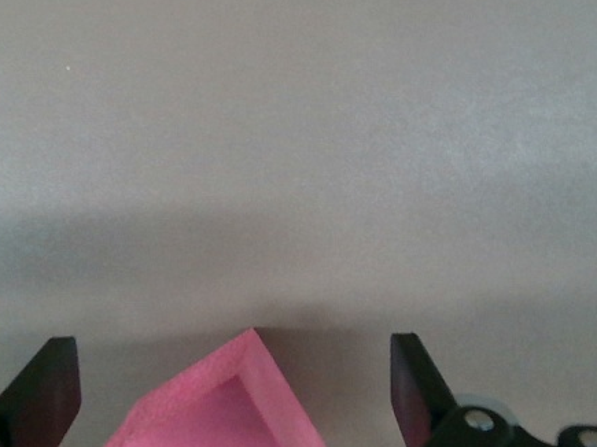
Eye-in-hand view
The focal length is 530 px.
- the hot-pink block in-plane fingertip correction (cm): left 0; down 3
